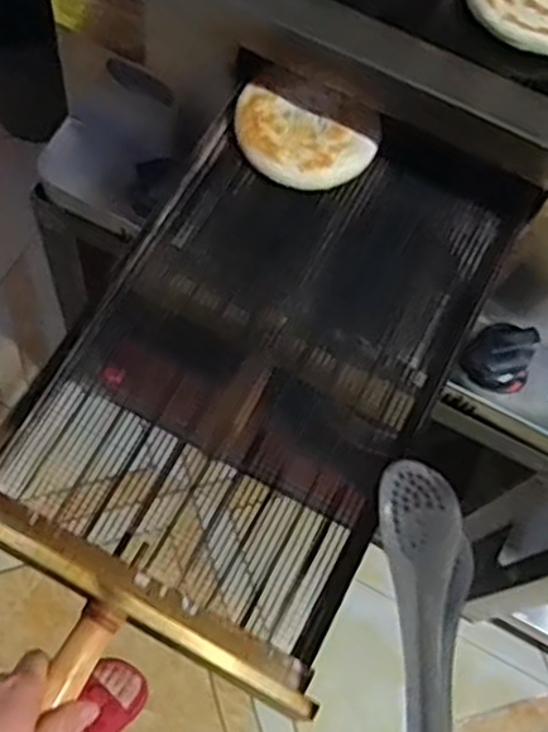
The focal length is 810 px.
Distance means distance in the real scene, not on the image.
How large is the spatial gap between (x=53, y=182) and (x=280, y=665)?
0.564 meters

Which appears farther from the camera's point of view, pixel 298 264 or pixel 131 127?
pixel 131 127

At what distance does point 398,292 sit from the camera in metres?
0.680

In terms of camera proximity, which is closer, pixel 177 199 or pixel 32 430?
pixel 32 430

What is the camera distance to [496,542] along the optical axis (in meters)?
1.252

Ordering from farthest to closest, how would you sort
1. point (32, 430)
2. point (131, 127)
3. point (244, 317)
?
1. point (131, 127)
2. point (244, 317)
3. point (32, 430)

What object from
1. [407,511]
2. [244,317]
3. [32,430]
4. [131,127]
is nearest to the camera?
[407,511]

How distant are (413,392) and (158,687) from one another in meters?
0.835

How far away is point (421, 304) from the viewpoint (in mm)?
676

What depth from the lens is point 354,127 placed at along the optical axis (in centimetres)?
72.6

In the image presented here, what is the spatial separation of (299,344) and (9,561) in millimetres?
849

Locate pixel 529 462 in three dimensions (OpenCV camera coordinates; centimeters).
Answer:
(26.7, 10.2, 86.8)

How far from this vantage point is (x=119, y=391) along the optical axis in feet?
2.021

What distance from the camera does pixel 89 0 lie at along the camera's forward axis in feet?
2.363

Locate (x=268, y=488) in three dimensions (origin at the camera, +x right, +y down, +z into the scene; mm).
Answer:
(-5, 93, 605)

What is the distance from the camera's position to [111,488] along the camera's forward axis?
58.8cm

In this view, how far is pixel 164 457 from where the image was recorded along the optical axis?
1.979 feet

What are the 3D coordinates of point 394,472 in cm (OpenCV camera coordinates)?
(7.1, 6.3, 48.2)

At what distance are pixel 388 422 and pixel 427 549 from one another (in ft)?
0.598

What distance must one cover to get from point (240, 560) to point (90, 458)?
135 mm

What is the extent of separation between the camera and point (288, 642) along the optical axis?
55.9 centimetres

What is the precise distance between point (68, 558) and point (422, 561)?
0.221 m

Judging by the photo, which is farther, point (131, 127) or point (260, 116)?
point (131, 127)
